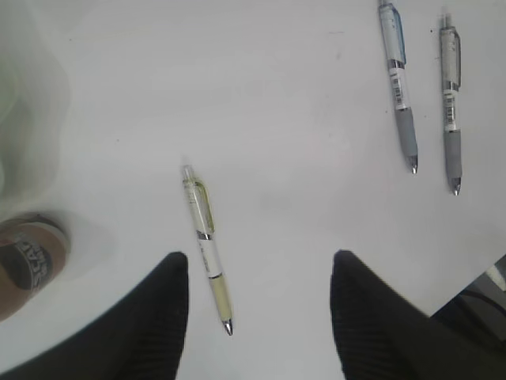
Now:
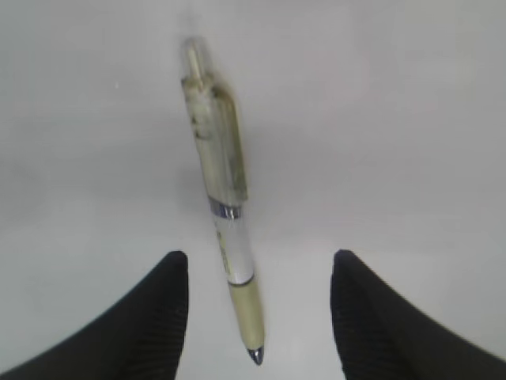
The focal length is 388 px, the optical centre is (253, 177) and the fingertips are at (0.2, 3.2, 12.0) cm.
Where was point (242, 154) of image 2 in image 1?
[210, 211]
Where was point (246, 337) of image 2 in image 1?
[221, 312]
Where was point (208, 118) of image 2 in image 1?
[194, 194]
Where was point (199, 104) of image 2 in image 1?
[190, 189]
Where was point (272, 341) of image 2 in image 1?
[237, 317]
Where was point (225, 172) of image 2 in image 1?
[203, 218]
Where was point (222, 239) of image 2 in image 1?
[204, 251]
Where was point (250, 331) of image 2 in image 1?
[223, 308]
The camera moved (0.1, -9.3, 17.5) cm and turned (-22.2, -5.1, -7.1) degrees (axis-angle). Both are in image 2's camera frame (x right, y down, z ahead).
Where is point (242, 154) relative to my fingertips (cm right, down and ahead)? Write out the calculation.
In image 1: (210, 211)
Lens distortion: small
With the camera's turn undone = (210, 211) rotated by (22.2, 5.1, 7.1) degrees = (250, 54)
Parallax in y = 54 - 154 = -100 px
Pixels from centre = 54 - 177 = -123 px
Depth = (focal length * move down - pixels from centre * move ahead) / parallax = (388 * (-9.3) - (-123) * 17.5) / (-100) = (-3608.4 - (-2152.5)) / (-100) = -1455.9 / (-100) = 14.6 cm
Right of the camera = (x - centre x) * depth / focal length = (242 - 253) * 14.6 / 388 = -0.4 cm
Down from the camera = (y - centre y) * depth / focal length = (154 - 177) * 14.6 / 388 = -0.9 cm
From the fingertips = (right, down, depth) - fingertips = (-0.4, -0.9, 14.6) - (0.2, 3.2, 12.0) = (-0.6, -4.1, 2.6) cm
Between the fingers? no
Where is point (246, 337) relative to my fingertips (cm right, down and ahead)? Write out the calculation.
In image 1: (221, 312)
Lens distortion: small
With the camera's turn undone = (221, 312) rotated by (22.2, 5.1, 7.1) degrees = (250, 154)
Parallax in y = 154 - 337 = -183 px
Pixels from centre = 154 - 177 = -23 px
Depth = (focal length * move down - pixels from centre * move ahead) / parallax = (388 * (-9.3) - (-23) * 17.5) / (-183) = (-3608.4 - (-402.5)) / (-183) = -3205.9 / (-183) = 17.5 cm
Right of the camera = (x - centre x) * depth / focal length = (246 - 253) * 17.5 / 388 = -0.3 cm
Down from the camera = (y - centre y) * depth / focal length = (337 - 177) * 17.5 / 388 = 7.2 cm
From the fingertips = (right, down, depth) - fingertips = (-0.3, 7.2, 17.5) - (0.2, 3.2, 12.0) = (-0.5, 4.0, 5.5) cm
Between the fingers? no
